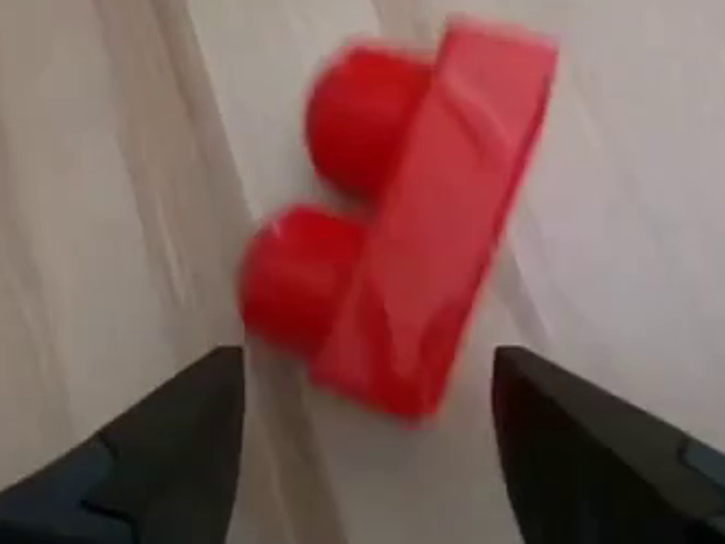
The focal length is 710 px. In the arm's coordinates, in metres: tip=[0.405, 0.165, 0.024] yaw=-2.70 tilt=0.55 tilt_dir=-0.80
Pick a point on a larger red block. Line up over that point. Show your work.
Larger red block: pixel (357, 282)
Spot straight below the gripper: (370, 372)
Offset right in the picture ≈ -0.003 m
Offset up in the picture ≈ 0.013 m
Picture right, in the arm's axes = (cos(yaw), sin(yaw)) = (cos(-2.70), sin(-2.70)) = (-0.904, -0.427)
Picture up, in the arm's axes = (-sin(yaw), cos(yaw)) = (0.427, -0.904)
Move = offset right · picture right + offset up · picture up = -0.003 · (-0.904, -0.427) + 0.013 · (0.427, -0.904) = (0.008, -0.010) m
Goal = tip + move = (0.405, 0.165) + (0.008, -0.010) = (0.413, 0.155) m
Length of the move = √(0.008² + (-0.010)²) = 0.013 m
Lined up before the move (within 0.02 m)? 0.013 < 0.02, so yes
